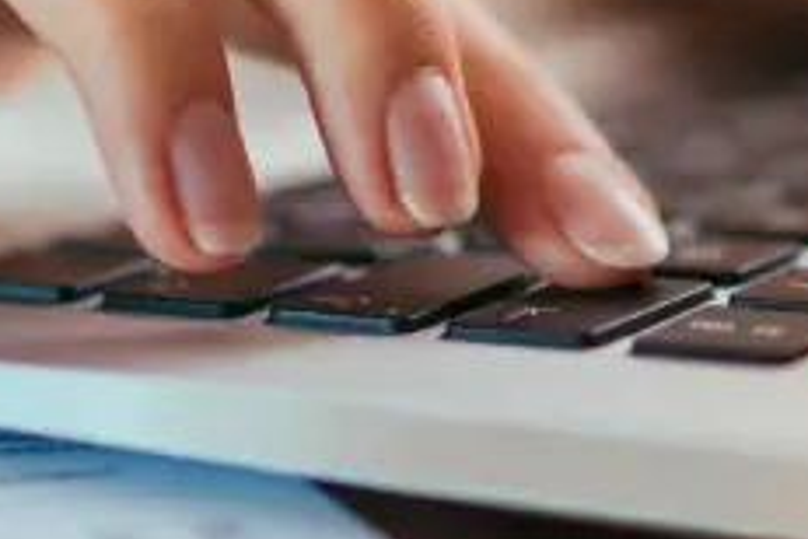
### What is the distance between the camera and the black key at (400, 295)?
roughly 28.0 centimeters

